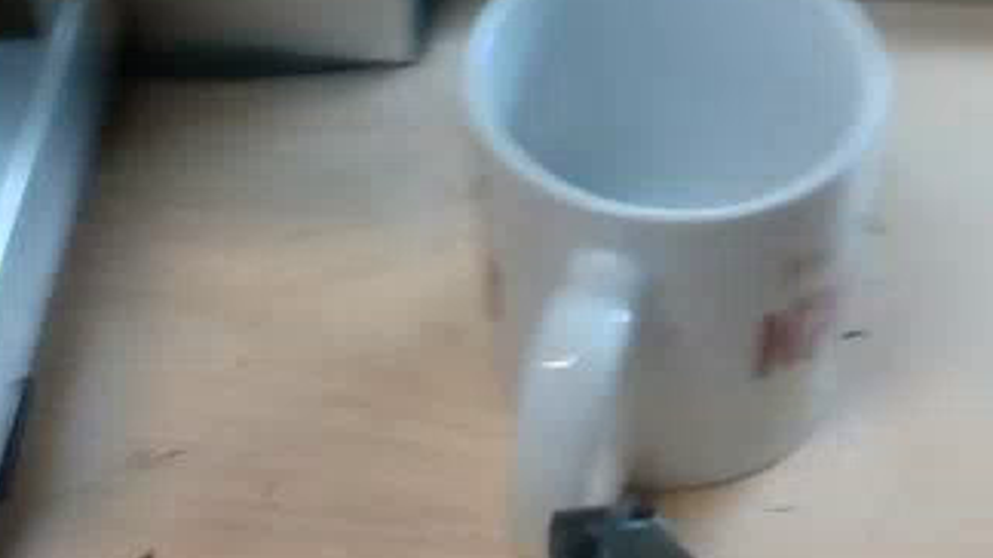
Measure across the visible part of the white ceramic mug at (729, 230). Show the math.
Physical span ≈ 7.3 cm
Opposite edges: (488, 255), (860, 217)
Span in pixels = √((860 - 488)² + (255 - 217)²) = 374 px
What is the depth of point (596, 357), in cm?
34.5
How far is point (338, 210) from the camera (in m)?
0.48
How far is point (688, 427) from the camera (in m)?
0.40
